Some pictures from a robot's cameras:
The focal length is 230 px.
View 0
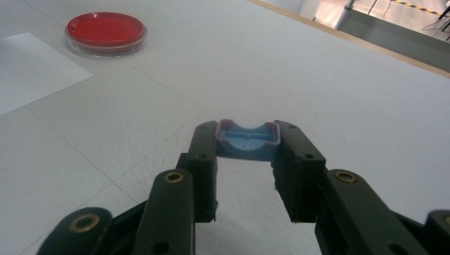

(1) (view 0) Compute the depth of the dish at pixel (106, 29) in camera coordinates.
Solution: about 24.7 cm
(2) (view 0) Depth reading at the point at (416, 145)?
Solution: about 21.5 cm
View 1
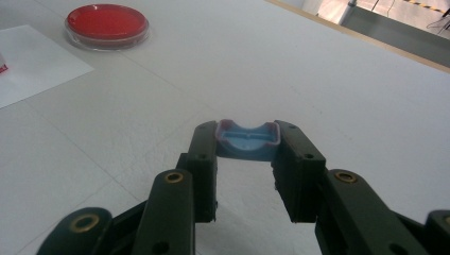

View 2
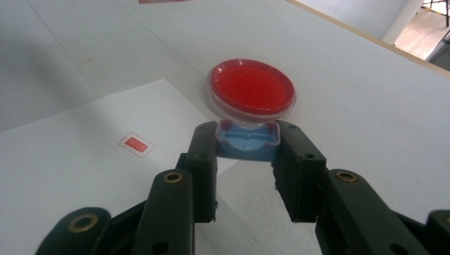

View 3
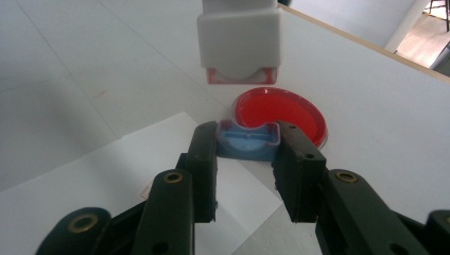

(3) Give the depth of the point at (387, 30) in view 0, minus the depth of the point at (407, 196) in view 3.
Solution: 120.5 cm
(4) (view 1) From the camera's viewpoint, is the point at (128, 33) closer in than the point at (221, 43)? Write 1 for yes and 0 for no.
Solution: 1
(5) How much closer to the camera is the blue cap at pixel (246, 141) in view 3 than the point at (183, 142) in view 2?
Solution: 8.1 cm
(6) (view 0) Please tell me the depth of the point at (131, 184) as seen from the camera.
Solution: about 14.3 cm
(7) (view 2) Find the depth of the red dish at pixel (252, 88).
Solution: about 20.0 cm
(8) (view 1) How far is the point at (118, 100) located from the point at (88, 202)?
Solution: about 8.5 cm
